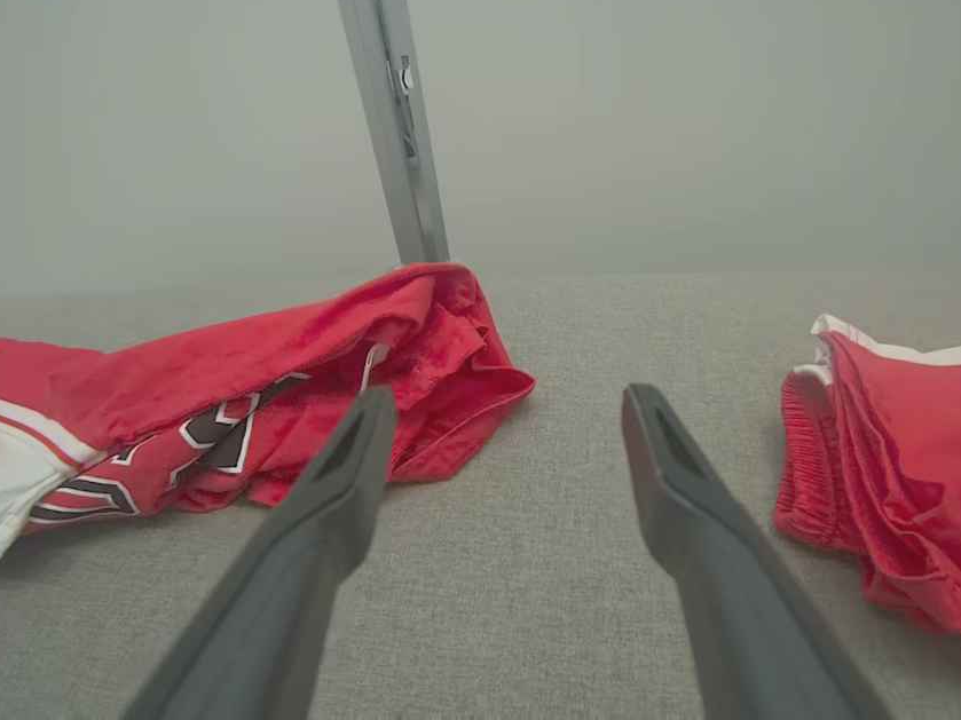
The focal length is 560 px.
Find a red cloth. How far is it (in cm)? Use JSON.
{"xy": [209, 409], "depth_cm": 26.2}
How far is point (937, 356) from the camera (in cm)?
28.6
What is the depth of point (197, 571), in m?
0.254
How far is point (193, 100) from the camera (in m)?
0.711
